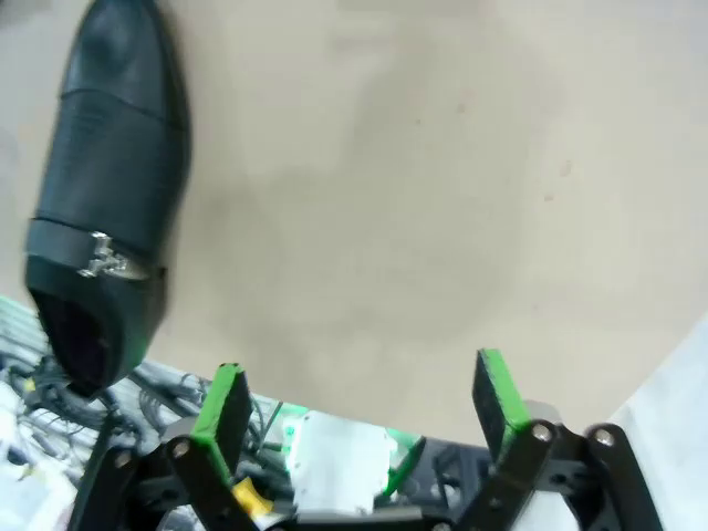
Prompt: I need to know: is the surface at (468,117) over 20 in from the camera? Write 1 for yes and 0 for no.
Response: 0

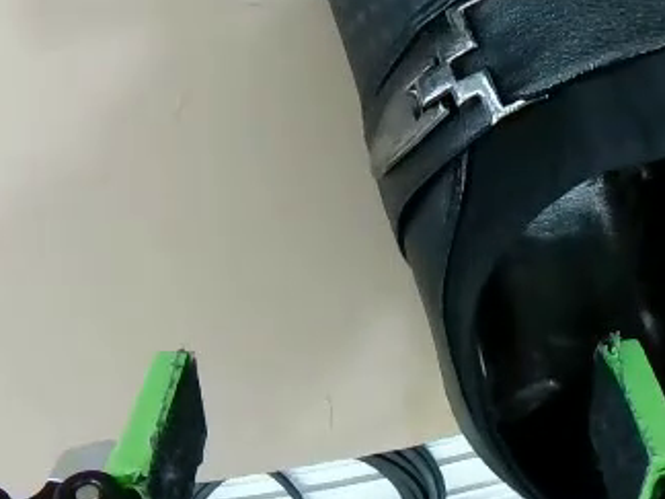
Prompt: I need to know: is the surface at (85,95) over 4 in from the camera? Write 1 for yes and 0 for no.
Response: 1

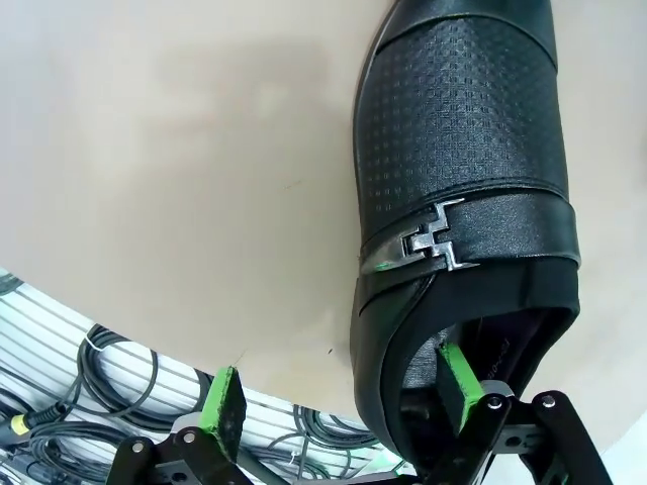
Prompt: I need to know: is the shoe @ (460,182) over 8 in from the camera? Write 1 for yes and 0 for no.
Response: 0

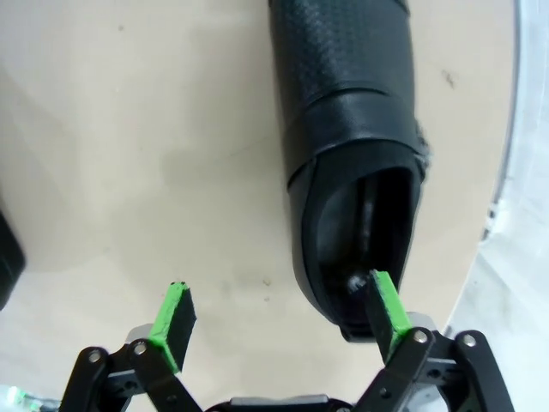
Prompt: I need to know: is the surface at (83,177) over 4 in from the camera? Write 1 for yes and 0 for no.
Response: 1

